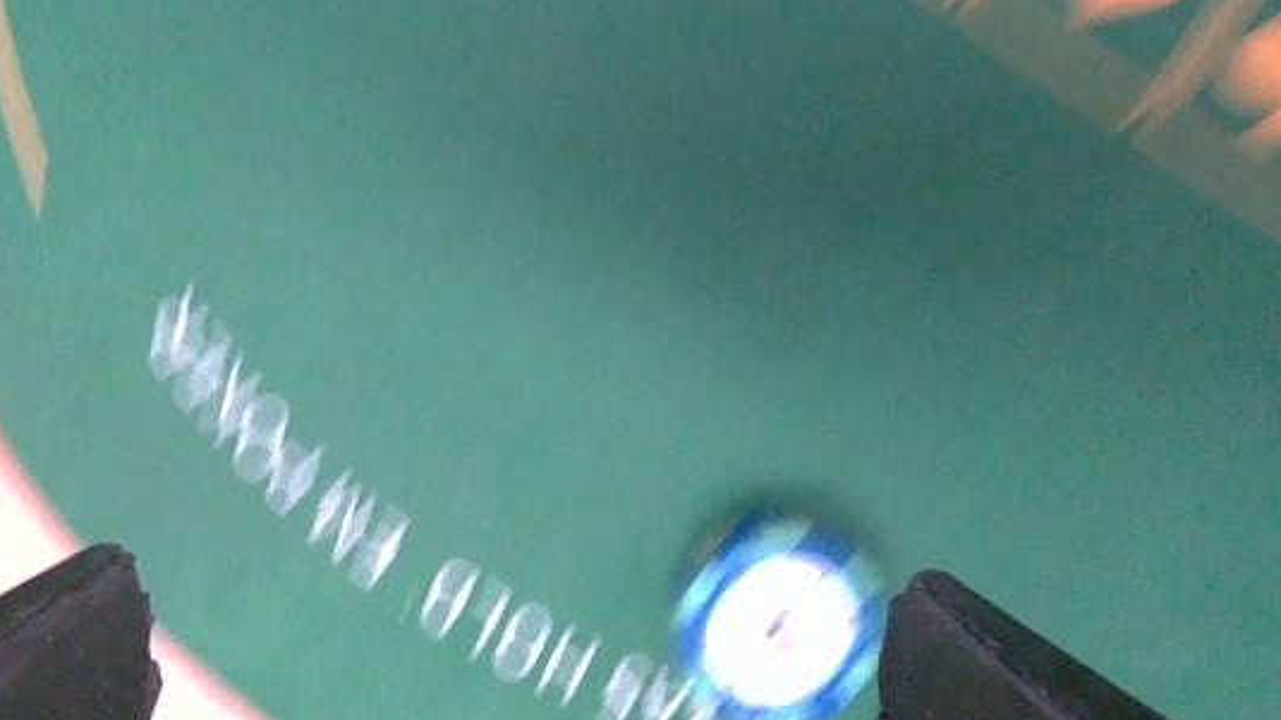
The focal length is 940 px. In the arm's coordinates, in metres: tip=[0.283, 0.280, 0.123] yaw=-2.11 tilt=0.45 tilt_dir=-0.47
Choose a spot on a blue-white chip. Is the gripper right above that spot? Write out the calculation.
Blue-white chip: at (784, 601)
Spot straight below the gripper: (545, 443)
Offset right in the image ≈ 0.047 m
Offset up in the image ≈ -0.028 m
Image right, in the arm's axes = (cos(yaw), sin(yaw)) = (cos(-2.11), sin(-2.11)) = (-0.513, -0.858)
Image up, in the arm's axes = (-sin(yaw), cos(yaw)) = (0.858, -0.513)
Move = offset right × image right + offset up × image up = 0.047 × (-0.513, -0.858) + (-0.028) × (0.858, -0.513) = (-0.048, -0.026) m
Goal = tip + move = (0.283, 0.280) + (-0.048, -0.026) = (0.235, 0.254) m
Length of the move = √((-0.048)² + (-0.026)²) = 0.055 m
Lined up (within 0.02 m)? 0.055 ≥ 0.02, so no
